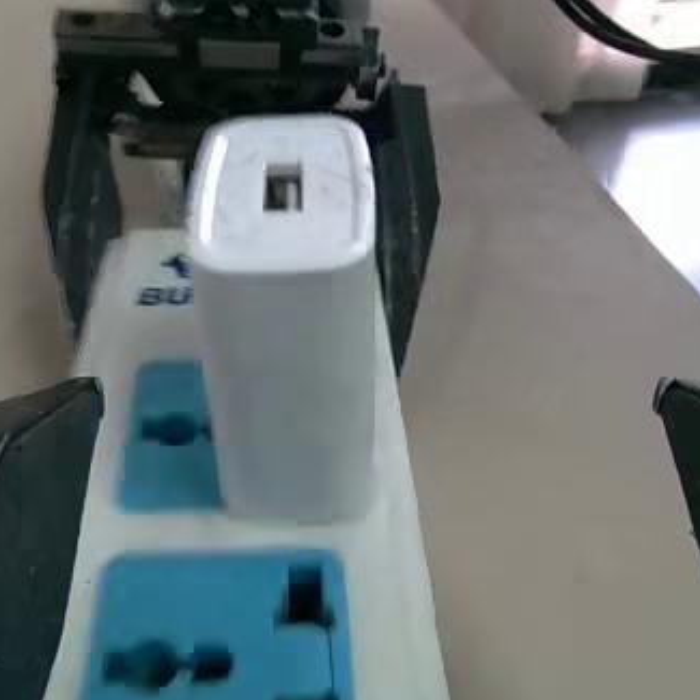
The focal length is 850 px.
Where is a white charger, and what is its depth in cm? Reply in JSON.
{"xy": [281, 233], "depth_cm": 11.1}
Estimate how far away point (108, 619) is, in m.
0.112
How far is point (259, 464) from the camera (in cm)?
12.0
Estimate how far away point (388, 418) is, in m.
0.140
